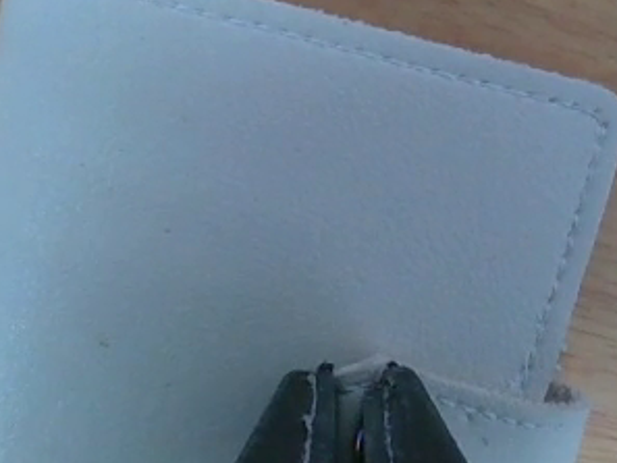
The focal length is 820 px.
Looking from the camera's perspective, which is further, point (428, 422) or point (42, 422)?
point (42, 422)

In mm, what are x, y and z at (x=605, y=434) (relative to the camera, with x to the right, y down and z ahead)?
(45, 31, 126)

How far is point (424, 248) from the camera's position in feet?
0.329

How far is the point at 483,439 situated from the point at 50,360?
0.180ft

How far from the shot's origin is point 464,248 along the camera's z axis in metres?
0.101

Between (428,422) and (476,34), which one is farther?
(476,34)

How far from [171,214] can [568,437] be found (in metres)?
0.062

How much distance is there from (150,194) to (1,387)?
29 mm

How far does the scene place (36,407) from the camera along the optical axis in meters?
0.100

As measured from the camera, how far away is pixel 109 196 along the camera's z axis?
0.094 m

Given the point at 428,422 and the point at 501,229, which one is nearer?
the point at 428,422

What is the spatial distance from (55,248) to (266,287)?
2.5cm

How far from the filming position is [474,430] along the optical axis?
0.355 ft

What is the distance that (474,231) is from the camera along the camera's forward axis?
0.101 metres

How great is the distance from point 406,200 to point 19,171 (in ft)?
0.147

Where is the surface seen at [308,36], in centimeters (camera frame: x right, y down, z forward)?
(0.0, -2.3, 9.3)

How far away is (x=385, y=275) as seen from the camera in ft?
0.330

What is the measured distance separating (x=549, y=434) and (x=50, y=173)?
0.238 ft

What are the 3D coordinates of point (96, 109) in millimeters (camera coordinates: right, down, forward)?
(-24, -14, 92)

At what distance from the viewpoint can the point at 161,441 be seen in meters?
0.102

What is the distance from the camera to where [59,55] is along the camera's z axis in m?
0.090
